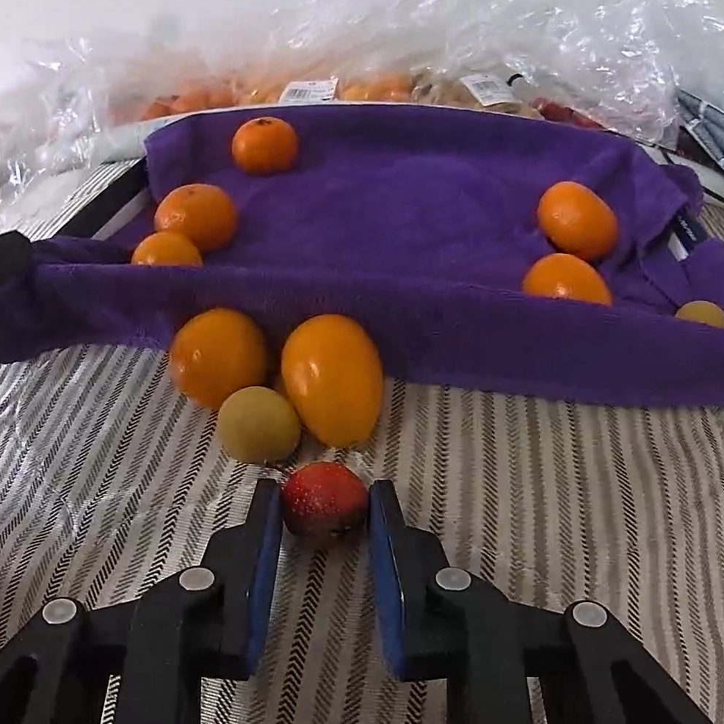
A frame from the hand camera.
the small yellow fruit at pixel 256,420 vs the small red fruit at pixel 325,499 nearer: The small red fruit.
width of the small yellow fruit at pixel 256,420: 2.6 cm.
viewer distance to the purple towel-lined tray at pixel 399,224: 22.1 cm.
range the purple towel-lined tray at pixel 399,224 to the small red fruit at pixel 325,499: 15.9 cm.
